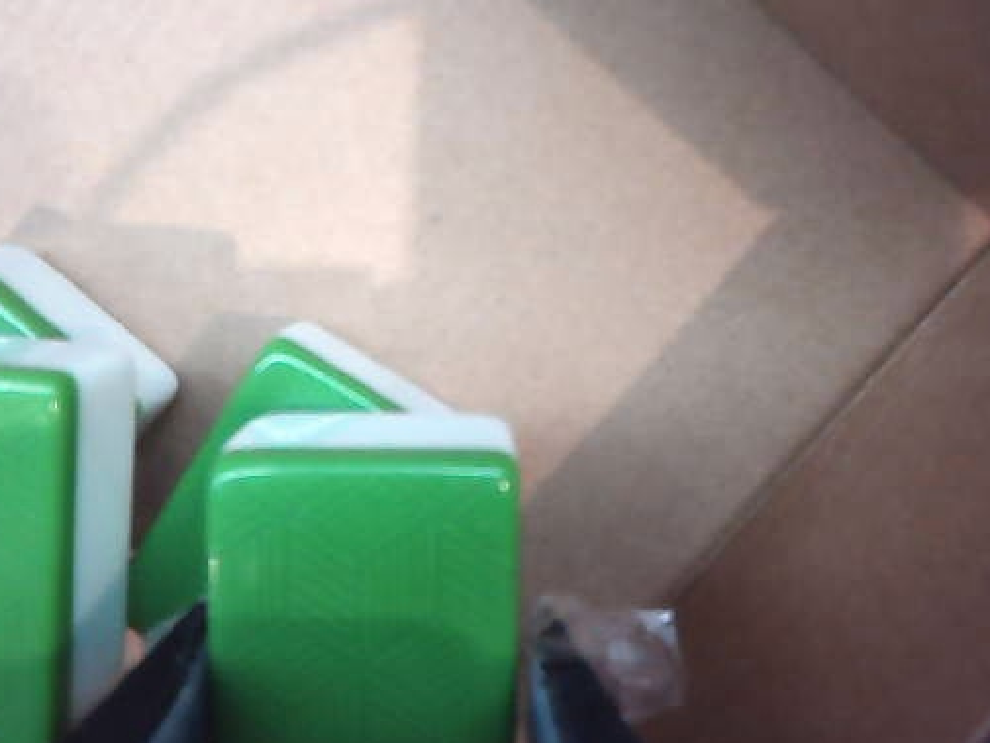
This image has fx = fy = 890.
Operator: Where is the green-topped mahjong tile at (x=367, y=579) vertically relative to where my hand is pointing, in the wrist camera image?
Robot: 0.011 meters up
